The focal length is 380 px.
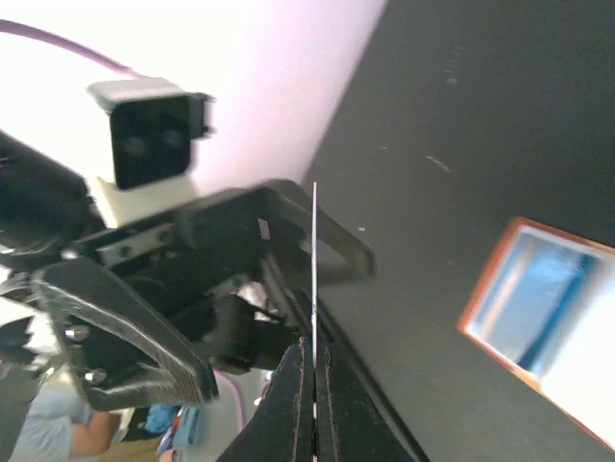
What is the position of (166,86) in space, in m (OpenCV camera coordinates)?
(-0.064, -0.068, 0.174)

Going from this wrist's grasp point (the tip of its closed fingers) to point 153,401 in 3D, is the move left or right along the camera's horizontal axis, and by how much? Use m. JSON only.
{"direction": "left", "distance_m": 0.061}

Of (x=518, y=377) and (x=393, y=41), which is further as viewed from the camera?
(x=393, y=41)

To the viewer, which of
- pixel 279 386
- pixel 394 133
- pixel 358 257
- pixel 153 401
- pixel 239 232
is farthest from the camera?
pixel 394 133

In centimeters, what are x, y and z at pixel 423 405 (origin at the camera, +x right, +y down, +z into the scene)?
(10.4, 15.0, 32.4)

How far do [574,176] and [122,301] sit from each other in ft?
0.997

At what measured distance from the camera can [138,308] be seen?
0.134 metres

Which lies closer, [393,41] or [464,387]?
[464,387]

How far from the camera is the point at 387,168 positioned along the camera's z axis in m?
0.484

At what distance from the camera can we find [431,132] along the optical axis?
42.9 cm

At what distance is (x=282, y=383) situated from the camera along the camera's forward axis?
70mm

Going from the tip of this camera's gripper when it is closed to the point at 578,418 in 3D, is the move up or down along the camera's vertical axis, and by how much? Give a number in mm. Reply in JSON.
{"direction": "down", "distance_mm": 77}

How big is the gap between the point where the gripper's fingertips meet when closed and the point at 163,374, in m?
0.071

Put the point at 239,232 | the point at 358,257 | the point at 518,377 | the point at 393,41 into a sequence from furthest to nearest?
the point at 393,41 > the point at 518,377 > the point at 239,232 > the point at 358,257

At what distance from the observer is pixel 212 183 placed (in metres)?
0.728

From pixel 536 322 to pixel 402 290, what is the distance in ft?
0.482

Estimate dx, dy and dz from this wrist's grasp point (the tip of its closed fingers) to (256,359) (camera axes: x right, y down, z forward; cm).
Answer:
(-6.3, 12.7, 37.8)

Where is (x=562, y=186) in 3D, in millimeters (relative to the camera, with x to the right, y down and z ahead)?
(193, -34, 277)

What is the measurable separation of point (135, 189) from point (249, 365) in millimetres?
338

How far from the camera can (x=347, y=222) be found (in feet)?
1.740

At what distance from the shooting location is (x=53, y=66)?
55.6cm

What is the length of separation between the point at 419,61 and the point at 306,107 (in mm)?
271

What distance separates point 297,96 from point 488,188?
0.468 metres

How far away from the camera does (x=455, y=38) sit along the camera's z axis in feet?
1.455

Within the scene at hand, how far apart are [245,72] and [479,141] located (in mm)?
458

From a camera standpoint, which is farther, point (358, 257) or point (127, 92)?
point (358, 257)

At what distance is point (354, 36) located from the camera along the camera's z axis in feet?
2.287
